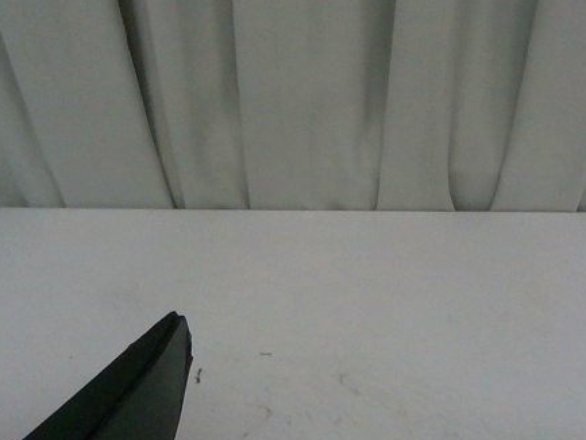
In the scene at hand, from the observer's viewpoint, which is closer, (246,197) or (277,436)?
(277,436)

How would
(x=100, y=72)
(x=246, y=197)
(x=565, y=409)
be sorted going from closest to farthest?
(x=565, y=409), (x=100, y=72), (x=246, y=197)

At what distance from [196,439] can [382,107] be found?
34.4cm

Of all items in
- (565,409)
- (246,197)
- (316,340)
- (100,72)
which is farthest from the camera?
(246,197)

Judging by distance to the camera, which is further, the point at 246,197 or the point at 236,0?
the point at 246,197

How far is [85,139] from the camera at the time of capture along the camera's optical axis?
593 mm

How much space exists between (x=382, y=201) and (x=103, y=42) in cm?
33.1

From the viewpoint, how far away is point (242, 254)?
1.867 ft

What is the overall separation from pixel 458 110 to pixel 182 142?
29.1 cm

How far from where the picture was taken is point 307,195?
61.5 centimetres

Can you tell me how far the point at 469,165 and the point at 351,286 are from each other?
0.189m

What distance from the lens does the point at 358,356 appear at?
0.441 metres

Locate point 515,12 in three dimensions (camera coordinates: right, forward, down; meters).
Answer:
(0.202, 0.465, -0.189)

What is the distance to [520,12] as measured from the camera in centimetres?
46.4

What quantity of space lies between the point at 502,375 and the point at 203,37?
40.3 centimetres

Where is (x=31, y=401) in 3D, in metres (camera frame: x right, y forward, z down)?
(-0.196, 0.428, 0.137)

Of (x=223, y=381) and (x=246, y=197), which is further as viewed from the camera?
(x=246, y=197)

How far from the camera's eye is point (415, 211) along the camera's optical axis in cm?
61.6

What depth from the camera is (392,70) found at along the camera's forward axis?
494 millimetres

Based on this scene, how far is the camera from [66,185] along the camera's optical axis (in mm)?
641

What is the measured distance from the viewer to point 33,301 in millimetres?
527

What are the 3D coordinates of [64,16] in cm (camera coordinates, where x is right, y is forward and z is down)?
(-20.9, 50.2, -18.7)

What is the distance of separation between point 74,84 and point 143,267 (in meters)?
0.196
